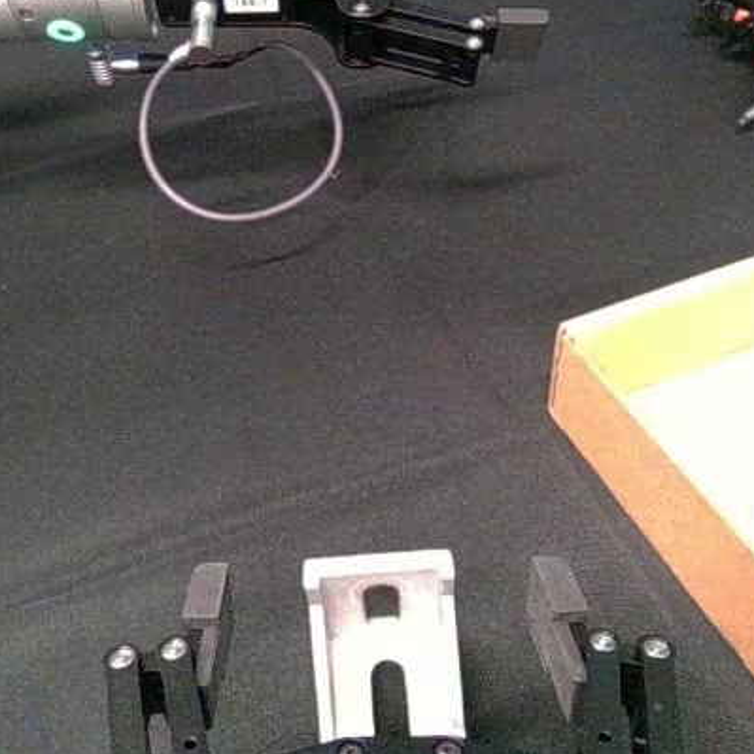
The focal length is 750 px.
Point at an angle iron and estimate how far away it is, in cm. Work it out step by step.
Pixel: (378, 641)
Opposite edges: (311, 653), (458, 642)
Span in pixels = √((458 - 311)² + (653 - 642)²) = 147 px
Actual span ≈ 3.5 cm
Depth = focal length · actual span / span in pixels = 750 · 3.5 / 147 = 17.9 cm
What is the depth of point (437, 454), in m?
0.248
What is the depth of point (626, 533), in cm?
22.0
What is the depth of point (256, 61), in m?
0.483
